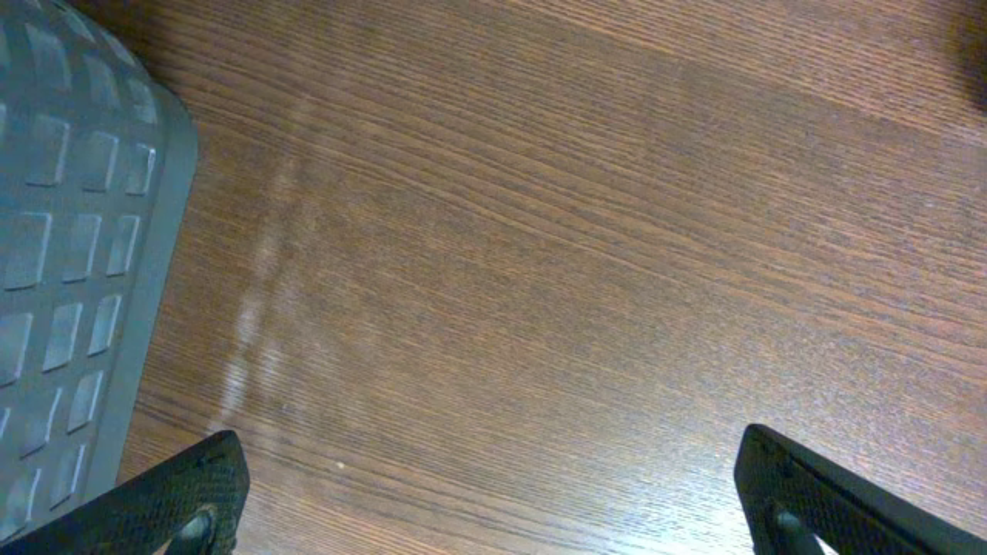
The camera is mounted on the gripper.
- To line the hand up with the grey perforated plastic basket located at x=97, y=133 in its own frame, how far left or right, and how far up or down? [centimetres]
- Move 14.6 cm left and 4.0 cm up.
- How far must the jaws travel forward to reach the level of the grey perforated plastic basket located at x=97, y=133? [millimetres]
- Still 117 mm.
